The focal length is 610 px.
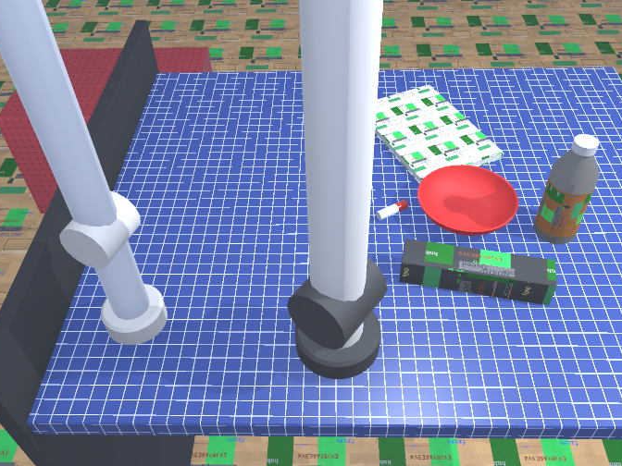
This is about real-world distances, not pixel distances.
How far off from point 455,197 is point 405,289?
201 mm

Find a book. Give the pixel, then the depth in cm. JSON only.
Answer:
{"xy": [430, 133], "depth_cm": 104.3}

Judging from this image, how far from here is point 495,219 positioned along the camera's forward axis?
2.957 feet

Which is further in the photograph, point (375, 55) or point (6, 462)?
point (6, 462)

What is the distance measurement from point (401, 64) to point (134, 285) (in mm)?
2275

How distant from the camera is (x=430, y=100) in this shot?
111.2 cm

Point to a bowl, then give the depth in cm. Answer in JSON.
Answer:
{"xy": [467, 200], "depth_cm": 93.8}

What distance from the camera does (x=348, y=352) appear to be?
2.355 ft

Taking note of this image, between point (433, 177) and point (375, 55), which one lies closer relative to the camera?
point (375, 55)

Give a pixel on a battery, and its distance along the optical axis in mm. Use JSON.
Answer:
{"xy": [391, 210], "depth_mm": 915}

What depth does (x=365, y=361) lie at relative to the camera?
721 mm

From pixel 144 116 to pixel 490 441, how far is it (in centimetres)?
111.9

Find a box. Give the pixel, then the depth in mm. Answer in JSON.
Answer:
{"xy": [478, 271], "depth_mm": 790}

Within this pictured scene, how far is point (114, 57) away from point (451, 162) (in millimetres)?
1494

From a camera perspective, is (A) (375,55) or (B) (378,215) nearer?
(A) (375,55)

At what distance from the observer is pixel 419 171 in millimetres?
975

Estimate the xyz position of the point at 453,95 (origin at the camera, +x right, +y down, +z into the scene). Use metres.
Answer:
(0.266, -0.257, 1.142)

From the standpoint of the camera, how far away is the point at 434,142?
102.5cm

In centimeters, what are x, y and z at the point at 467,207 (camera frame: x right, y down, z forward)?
(23.8, -3.9, 92.6)

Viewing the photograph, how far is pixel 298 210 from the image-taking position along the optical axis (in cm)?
93.9

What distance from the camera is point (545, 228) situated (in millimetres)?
866
